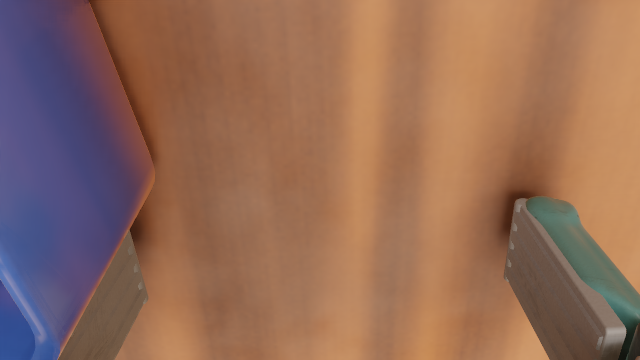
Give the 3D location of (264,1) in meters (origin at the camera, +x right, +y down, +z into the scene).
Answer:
(-0.012, -0.039, 0.113)

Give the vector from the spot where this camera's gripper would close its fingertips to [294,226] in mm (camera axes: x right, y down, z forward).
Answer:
(-7, -4, 7)

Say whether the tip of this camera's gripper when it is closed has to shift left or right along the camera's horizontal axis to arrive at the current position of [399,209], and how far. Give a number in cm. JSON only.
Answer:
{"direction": "right", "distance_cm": 2.1}

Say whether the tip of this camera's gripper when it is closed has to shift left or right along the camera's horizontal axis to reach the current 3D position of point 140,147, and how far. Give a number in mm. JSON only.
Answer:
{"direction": "left", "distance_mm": 41}

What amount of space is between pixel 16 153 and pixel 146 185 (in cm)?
4.4

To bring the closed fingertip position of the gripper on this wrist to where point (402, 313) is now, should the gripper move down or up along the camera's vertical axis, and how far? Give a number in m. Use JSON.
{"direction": "down", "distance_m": 0.023}

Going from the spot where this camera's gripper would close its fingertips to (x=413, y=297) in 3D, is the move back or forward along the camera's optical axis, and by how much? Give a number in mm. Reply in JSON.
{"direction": "forward", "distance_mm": 20}

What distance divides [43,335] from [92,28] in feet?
0.20

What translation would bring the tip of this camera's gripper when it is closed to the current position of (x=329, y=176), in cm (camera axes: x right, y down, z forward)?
(0.3, -1.8, -0.1)

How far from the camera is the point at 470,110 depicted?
0.13 m

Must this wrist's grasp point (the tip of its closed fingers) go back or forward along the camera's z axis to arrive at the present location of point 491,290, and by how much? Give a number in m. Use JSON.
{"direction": "forward", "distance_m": 0.018}

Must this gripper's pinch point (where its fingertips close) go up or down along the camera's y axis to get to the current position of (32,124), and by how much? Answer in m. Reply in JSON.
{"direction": "up", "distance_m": 0.026}

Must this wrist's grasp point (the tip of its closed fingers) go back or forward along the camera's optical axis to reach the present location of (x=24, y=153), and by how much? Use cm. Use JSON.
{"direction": "back", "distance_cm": 5.5}

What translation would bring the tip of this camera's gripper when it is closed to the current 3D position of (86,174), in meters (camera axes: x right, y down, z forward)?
(-0.043, -0.018, -0.039)

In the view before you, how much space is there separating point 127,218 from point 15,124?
0.04 meters

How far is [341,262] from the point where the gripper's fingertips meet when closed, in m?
0.02

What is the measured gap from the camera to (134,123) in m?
0.12

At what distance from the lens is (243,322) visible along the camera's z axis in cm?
16.0

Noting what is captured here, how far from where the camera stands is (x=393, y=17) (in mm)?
115

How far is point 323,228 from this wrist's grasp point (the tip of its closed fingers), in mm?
8
